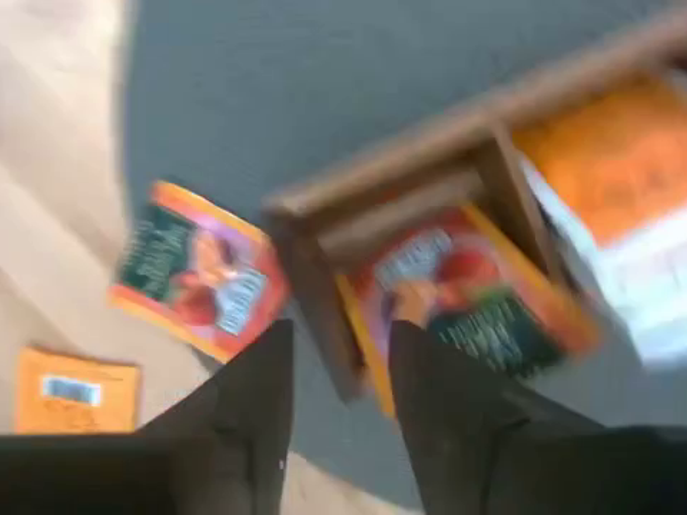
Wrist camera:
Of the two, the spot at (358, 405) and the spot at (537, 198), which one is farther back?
spot at (358, 405)
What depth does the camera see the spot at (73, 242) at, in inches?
8.6
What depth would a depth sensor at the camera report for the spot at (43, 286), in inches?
8.8
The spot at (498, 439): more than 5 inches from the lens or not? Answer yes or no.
no
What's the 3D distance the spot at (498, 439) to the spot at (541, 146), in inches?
5.2
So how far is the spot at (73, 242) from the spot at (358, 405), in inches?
6.3
